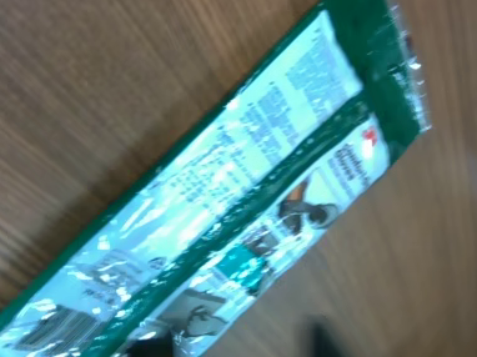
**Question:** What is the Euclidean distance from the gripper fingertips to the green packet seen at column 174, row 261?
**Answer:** The green packet seen at column 174, row 261 is 13.2 centimeters away.

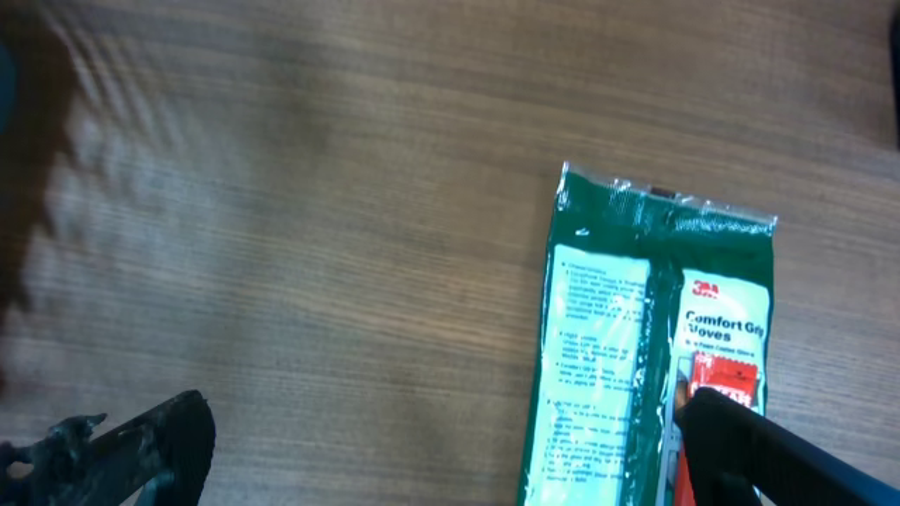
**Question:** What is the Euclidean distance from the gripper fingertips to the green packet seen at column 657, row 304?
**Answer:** The green packet seen at column 657, row 304 is 17.8 centimeters away.

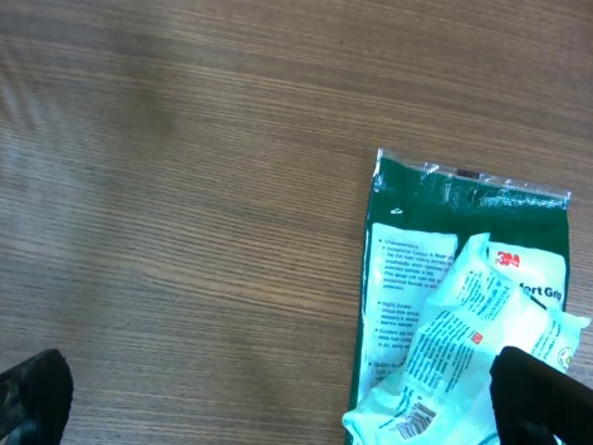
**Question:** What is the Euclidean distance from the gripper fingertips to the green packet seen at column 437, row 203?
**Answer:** The green packet seen at column 437, row 203 is 18.4 centimeters away.

